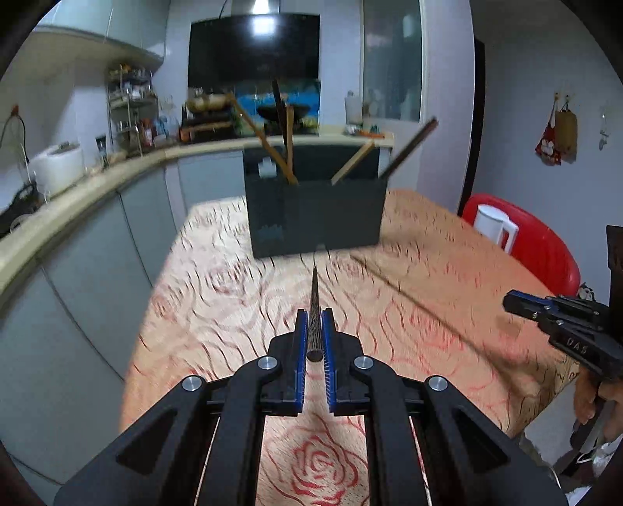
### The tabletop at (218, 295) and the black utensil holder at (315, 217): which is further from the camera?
The black utensil holder

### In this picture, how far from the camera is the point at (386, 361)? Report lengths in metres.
0.214 metres

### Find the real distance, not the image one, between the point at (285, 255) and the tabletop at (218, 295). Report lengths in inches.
4.8 inches

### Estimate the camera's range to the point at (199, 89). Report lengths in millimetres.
1172 millimetres

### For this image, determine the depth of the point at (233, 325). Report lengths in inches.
9.9 inches

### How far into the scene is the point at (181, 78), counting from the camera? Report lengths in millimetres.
1113 millimetres

